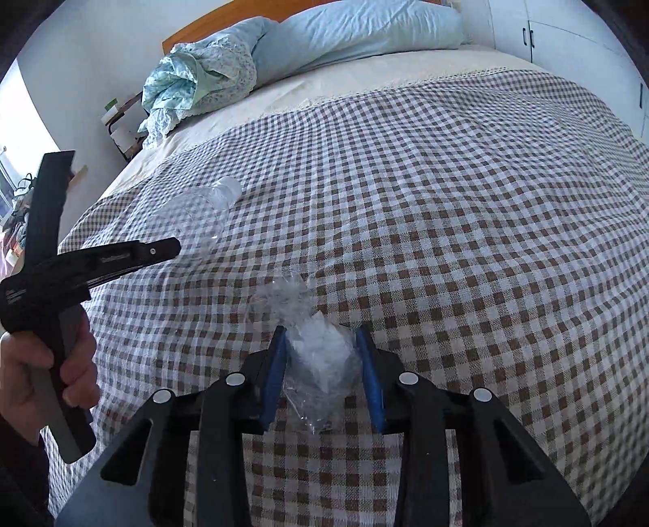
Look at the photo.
Along the viewing direction, how far away is the crumpled plastic wrap at (x=316, y=349)? [m]
0.107 metres
Checking: how far is the spot at pixel (x=351, y=76) from my camera right now? [m]
0.470 metres
please estimate depth for the spot at pixel (x=354, y=164)
[m]
0.216 metres
What is the distance between the camera and the spot at pixel (x=372, y=260)? [m]
0.149 metres
The spot at pixel (x=177, y=323) or the spot at pixel (x=327, y=339), farther from camera?
the spot at pixel (x=177, y=323)
How far does the spot at pixel (x=156, y=381) lie from the point of view of this shot? [m]
0.133 metres
